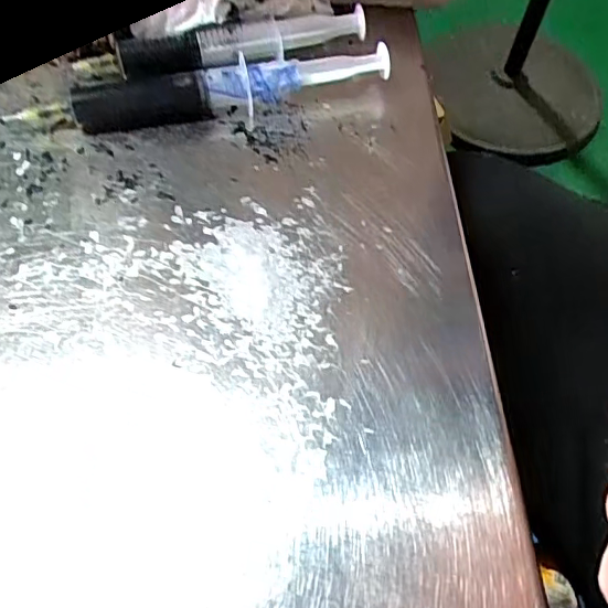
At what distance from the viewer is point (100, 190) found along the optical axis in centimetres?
26.4

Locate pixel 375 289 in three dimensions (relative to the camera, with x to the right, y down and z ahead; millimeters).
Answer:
(28, -6, 243)

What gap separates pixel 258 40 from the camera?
0.296 metres

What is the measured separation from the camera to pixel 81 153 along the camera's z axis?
274 mm

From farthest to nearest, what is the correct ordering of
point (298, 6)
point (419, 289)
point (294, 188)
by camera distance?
point (298, 6), point (294, 188), point (419, 289)

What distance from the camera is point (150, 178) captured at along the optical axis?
26.8 centimetres

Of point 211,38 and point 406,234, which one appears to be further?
point 211,38

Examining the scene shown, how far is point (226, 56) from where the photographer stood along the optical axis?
0.300 metres

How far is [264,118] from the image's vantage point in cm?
28.8

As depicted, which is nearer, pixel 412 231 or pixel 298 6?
pixel 412 231

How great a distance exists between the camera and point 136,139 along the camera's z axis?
0.916 ft

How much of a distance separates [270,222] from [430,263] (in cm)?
6.9

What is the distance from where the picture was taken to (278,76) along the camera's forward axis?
280 millimetres

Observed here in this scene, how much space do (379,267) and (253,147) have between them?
0.084 metres

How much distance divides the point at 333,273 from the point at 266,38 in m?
0.129

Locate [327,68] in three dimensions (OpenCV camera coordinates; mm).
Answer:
(11, -109, 285)

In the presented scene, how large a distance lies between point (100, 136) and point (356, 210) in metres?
0.122

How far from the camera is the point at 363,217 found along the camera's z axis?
261 millimetres

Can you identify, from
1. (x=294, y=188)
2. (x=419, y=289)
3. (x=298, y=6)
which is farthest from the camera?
(x=298, y=6)

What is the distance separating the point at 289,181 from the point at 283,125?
0.034 metres

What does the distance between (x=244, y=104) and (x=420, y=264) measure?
112 millimetres

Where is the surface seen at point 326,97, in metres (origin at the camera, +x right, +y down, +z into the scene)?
(0.011, -0.099, 0.294)
